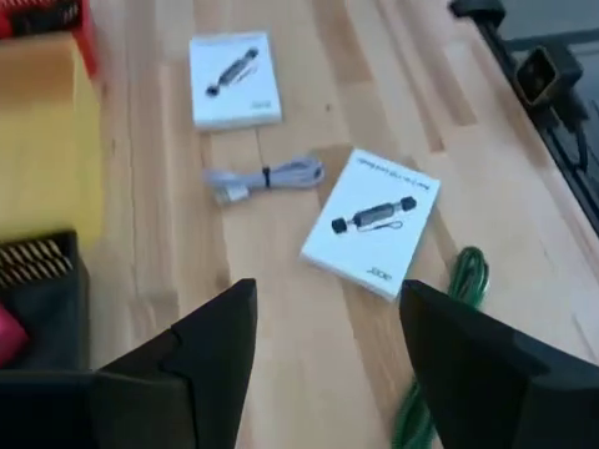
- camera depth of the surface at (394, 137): 39.9 centimeters
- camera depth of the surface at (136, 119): 40.2 centimeters
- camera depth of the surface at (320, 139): 39.6 centimeters
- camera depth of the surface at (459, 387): 7.6 centimeters
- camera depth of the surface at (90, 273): 33.1 centimeters
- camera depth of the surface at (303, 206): 36.3 centimeters
